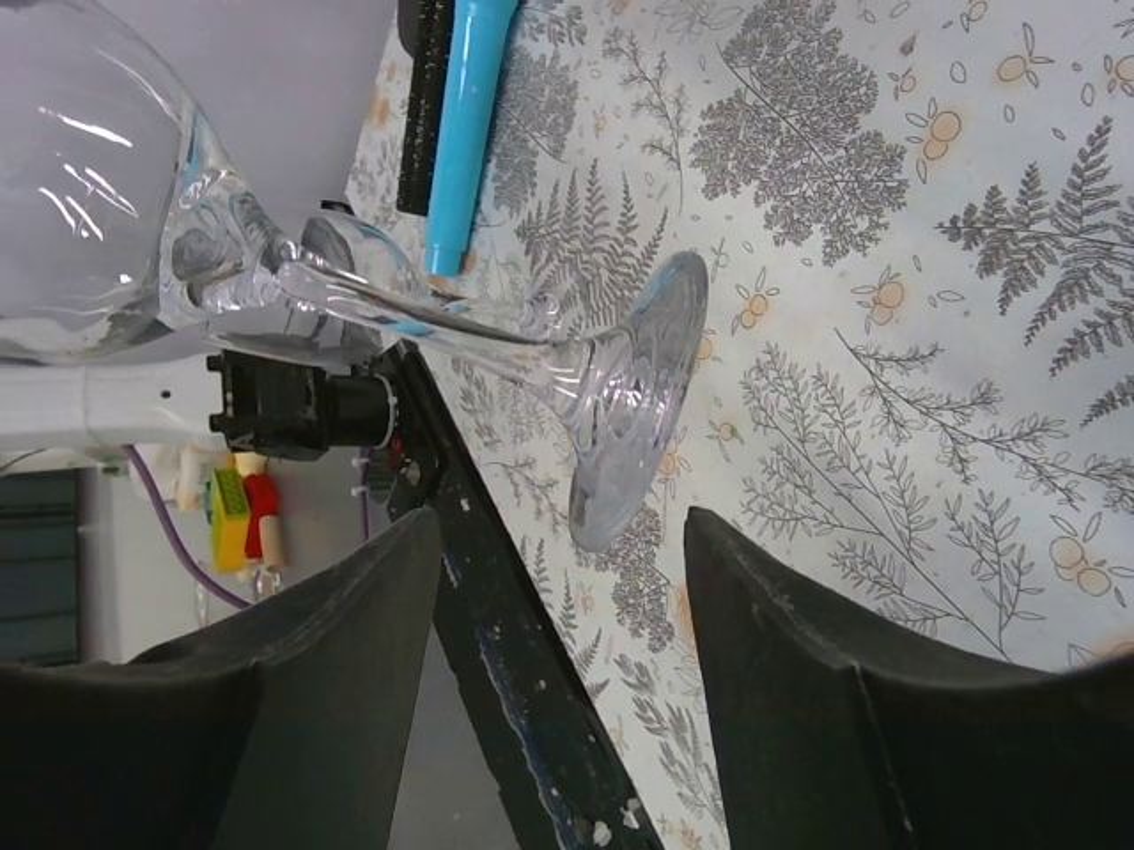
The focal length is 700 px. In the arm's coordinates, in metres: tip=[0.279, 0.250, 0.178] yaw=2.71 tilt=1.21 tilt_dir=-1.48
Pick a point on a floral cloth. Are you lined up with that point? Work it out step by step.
Floral cloth: at (895, 177)
Spot straight below the gripper: (927, 507)
Offset right in the image: about -0.005 m
Offset up in the image: about 0.122 m
Image right, in the arm's axes = (cos(yaw), sin(yaw)) = (cos(2.71), sin(2.71)) = (-0.908, 0.418)
Image up, in the arm's axes = (-sin(yaw), cos(yaw)) = (-0.418, -0.908)
Move = offset right * image right + offset up * image up = -0.005 * (-0.908, 0.418) + 0.122 * (-0.418, -0.908) = (-0.046, -0.113) m
Target = tip + move = (0.279, 0.250) + (-0.046, -0.113) = (0.233, 0.137) m
Distance to move = sqrt((-0.046)^2 + (-0.113)^2) = 0.122 m
Lined up (within 0.02 m)? 0.122 >= 0.02, so no
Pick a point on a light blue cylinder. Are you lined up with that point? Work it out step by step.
Light blue cylinder: at (463, 142)
Spot straight below the gripper: (927, 507)
Offset right in the image: about -0.292 m
Offset up in the image: about 0.243 m
Image right, in the arm's axes = (cos(yaw), sin(yaw)) = (cos(2.71), sin(2.71)) = (-0.908, 0.418)
Image up, in the arm's axes = (-sin(yaw), cos(yaw)) = (-0.418, -0.908)
Move = offset right * image right + offset up * image up = -0.292 * (-0.908, 0.418) + 0.243 * (-0.418, -0.908) = (0.164, -0.343) m
Target = tip + move = (0.279, 0.250) + (0.164, -0.343) = (0.443, -0.093) m
Distance to move = sqrt(0.164^2 + (-0.343)^2) = 0.380 m
Lined up (within 0.02 m)? 0.380 >= 0.02, so no
